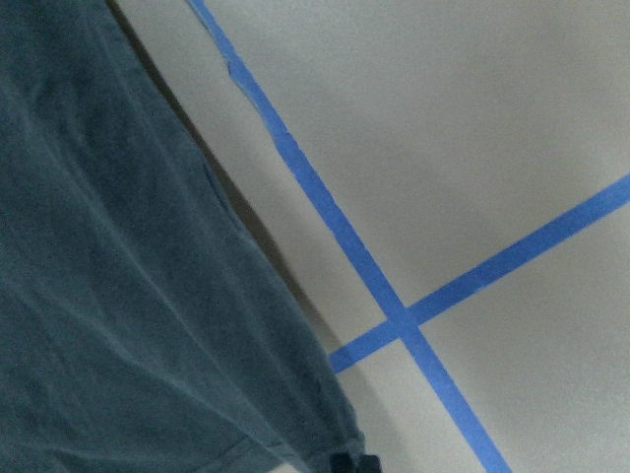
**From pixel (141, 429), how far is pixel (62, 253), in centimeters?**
9.9 cm

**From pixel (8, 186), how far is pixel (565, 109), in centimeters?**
27.1 cm

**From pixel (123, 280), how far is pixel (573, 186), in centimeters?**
21.2 cm

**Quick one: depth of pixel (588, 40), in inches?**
7.5 in

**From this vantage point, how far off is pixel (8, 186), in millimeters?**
236 mm

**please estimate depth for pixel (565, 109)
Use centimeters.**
19.3 cm

